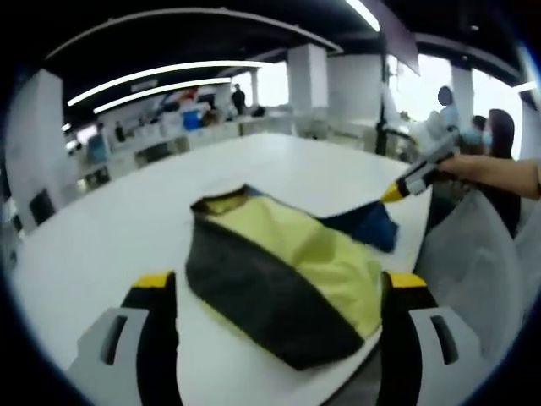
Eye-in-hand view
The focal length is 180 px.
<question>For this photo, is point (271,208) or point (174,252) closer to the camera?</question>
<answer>point (174,252)</answer>
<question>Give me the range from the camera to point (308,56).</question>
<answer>3.30 m</answer>
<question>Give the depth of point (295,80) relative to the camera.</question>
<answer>3.95 m</answer>
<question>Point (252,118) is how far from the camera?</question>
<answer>2.70 m</answer>
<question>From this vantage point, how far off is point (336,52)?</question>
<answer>3.58 m</answer>
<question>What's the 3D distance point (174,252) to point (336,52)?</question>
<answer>5.60 m</answer>
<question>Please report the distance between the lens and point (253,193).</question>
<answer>0.46 m</answer>
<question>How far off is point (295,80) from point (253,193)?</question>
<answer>4.64 m</answer>
